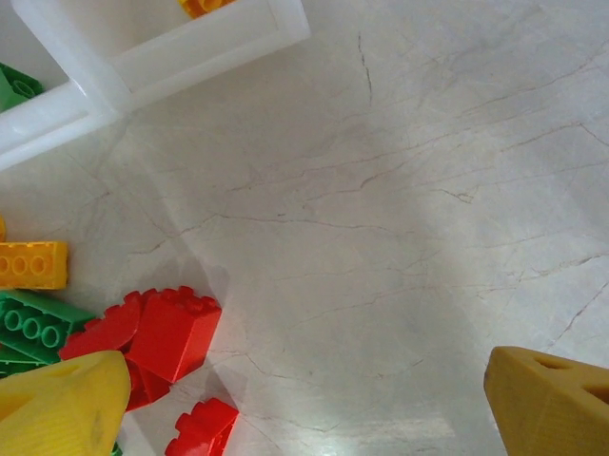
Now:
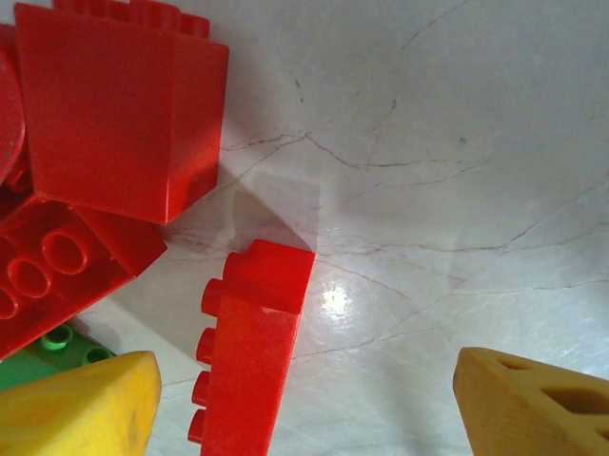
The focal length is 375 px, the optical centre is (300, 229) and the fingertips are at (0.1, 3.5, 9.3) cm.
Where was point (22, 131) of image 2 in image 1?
[135, 330]
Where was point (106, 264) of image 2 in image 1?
[140, 392]
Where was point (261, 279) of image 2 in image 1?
[204, 418]
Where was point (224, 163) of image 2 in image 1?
[208, 357]
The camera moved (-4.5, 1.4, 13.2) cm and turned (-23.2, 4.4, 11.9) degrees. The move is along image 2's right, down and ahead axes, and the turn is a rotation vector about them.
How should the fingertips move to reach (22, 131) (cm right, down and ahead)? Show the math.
Same point in image 1: (135, 330)
Lens distortion: small
Without the rotation = (135, 330) rotated by (23.2, -4.4, -11.9) degrees = (116, 212)
Parallax in x = 116 − 22 = 94 px
Pixels from centre = 116 − 300 = -184 px
Depth = (focal length × move right − pixels from centre × move ahead) / parallax = (375 × (-4.5) − (-184) × 13.2) / 94 = (-1687.5 − (-2428.8)) / 94 = 741.3 / 94 = 7.9 cm
Right of the camera = (x − centre x) × depth / focal length = (22 − 300) × 7.9 / 375 = -5.9 cm
Down from the camera = (y − centre y) × depth / focal length = (131 − 229) × 7.9 / 375 = -2.1 cm
Offset = (right, down, depth) − fingertips = (-5.9, -2.1, 7.9) − (0.1, 3.5, 9.3) = (-6.0, -5.6, -1.4) cm
Would the fingertips close on that exact spot? no
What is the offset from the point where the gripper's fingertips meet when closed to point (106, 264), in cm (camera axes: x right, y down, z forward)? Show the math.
Same point in image 1: (140, 392)
Lens distortion: small
Without the rotation = (140, 392) rotated by (23.2, -4.4, -11.9) degrees = (143, 264)
Parallax in x = 143 − 106 = 37 px
Pixels from centre = 143 − 300 = -157 px
Depth = (focal length × move right − pixels from centre × move ahead) / parallax = (375 × (-4.5) − (-157) × 13.2) / 37 = (-1687.5 − (-2072.4)) / 37 = 384.9 / 37 = 10.4 cm
Right of the camera = (x − centre x) × depth / focal length = (106 − 300) × 10.4 / 375 = -5.4 cm
Down from the camera = (y − centre y) × depth / focal length = (264 − 229) × 10.4 / 375 = 1.0 cm
Offset = (right, down, depth) − fingertips = (-5.4, 1.0, 10.4) − (0.1, 3.5, 9.3) = (-5.5, -2.5, 1.1) cm
Would the fingertips close on that exact spot? no
